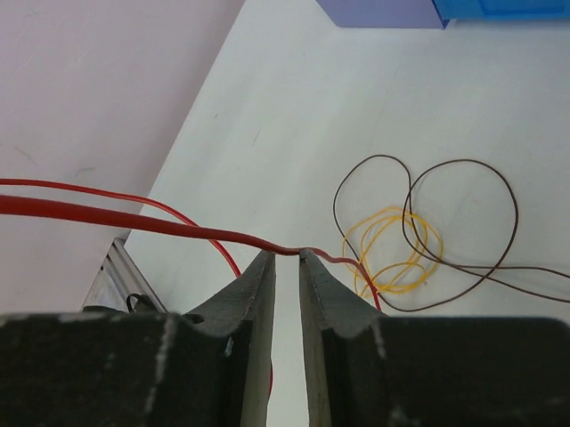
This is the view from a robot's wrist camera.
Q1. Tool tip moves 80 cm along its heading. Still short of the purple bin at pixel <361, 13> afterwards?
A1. no

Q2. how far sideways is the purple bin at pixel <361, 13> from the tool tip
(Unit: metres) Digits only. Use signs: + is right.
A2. +0.092

